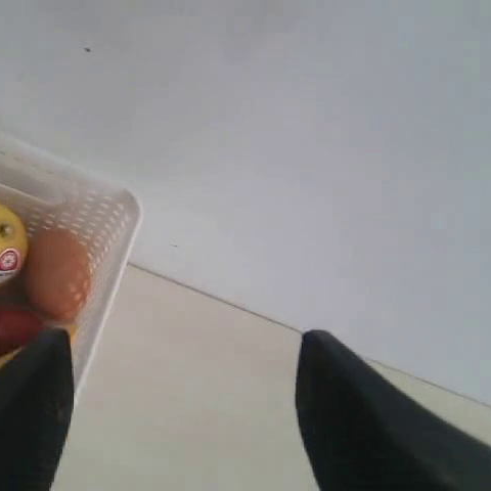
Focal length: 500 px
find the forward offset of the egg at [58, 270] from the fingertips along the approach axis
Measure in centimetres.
approx. 18.0 cm
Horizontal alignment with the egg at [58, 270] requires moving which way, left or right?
left
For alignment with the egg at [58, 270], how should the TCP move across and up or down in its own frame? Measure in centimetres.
left 7.5 cm, down 6.0 cm
